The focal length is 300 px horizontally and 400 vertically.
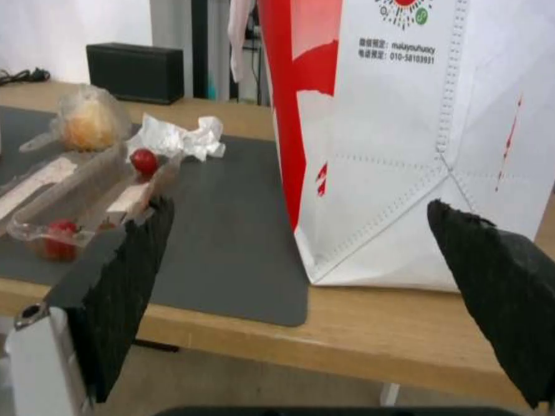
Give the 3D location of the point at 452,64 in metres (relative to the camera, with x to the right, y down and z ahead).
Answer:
(0.136, -0.084, 0.235)

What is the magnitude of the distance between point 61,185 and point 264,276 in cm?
23.8

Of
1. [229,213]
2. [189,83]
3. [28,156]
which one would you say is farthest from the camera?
[189,83]

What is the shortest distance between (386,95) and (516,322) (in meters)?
0.185

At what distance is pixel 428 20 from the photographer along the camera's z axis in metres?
0.231

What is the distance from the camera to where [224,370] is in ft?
3.718

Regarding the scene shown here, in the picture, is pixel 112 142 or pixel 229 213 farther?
pixel 112 142

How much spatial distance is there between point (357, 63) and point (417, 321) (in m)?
0.178

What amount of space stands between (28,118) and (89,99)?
0.212m

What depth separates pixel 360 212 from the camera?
264 millimetres

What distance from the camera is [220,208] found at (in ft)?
1.268

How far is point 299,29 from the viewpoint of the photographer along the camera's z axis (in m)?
0.249

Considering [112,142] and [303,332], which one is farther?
[112,142]

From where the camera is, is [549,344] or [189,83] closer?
[549,344]

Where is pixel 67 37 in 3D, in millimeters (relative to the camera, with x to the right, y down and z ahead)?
(-610, -371, 866)

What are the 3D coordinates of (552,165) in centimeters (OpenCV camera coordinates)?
(22.9, -2.6, 25.2)

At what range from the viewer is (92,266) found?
0.084 metres

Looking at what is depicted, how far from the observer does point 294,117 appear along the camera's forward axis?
10.57 inches

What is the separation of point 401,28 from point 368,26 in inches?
0.98

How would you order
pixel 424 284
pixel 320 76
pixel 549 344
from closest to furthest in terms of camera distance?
pixel 549 344 < pixel 320 76 < pixel 424 284

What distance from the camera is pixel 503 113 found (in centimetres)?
23.8

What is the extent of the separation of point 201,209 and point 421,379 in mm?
272

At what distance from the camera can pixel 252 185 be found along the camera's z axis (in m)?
0.441
